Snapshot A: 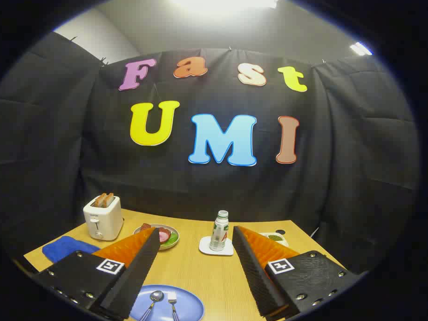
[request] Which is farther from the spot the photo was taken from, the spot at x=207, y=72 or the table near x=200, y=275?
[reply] spot at x=207, y=72
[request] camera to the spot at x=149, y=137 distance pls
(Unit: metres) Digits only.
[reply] 0.754
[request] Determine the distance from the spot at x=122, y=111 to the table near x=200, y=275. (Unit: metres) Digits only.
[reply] 0.989
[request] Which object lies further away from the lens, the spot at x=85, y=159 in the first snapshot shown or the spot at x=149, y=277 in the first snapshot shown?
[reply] spot at x=85, y=159 in the first snapshot shown
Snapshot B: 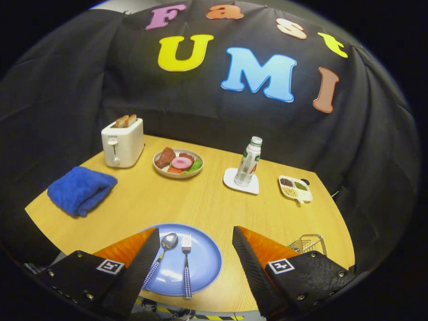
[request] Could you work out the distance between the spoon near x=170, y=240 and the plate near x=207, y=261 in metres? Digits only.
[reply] 0.096
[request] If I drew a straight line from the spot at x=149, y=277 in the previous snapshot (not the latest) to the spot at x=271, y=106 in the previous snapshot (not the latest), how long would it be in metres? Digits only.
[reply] 0.987
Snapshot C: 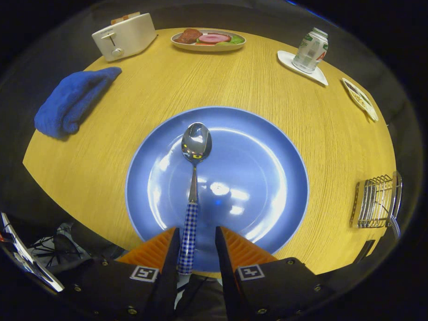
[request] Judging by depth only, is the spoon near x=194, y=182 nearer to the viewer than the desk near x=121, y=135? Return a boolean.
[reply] True
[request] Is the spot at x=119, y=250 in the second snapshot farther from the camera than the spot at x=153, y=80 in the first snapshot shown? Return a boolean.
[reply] False
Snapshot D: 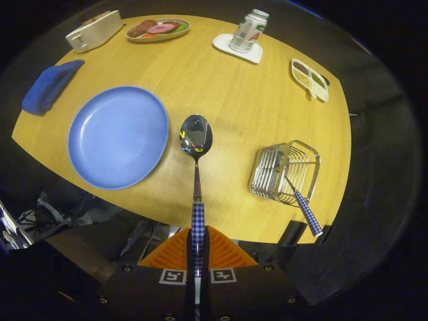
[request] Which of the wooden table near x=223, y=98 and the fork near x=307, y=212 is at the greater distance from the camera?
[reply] wooden table
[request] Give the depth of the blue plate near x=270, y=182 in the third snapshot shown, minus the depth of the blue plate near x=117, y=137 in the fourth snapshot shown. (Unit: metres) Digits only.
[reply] -0.065
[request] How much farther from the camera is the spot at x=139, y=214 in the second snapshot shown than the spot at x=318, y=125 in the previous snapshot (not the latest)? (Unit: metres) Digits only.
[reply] 0.123
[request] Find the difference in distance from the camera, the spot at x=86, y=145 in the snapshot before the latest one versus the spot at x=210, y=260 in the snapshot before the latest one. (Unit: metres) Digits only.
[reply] 0.054
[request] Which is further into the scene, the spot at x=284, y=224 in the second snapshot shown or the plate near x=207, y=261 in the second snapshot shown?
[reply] spot at x=284, y=224 in the second snapshot shown
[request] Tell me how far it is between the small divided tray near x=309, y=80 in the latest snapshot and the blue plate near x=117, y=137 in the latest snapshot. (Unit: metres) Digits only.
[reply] 0.533
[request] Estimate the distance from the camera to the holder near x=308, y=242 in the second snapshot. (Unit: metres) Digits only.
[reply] 0.317
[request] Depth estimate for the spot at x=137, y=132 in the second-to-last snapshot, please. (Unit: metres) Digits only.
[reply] 0.188
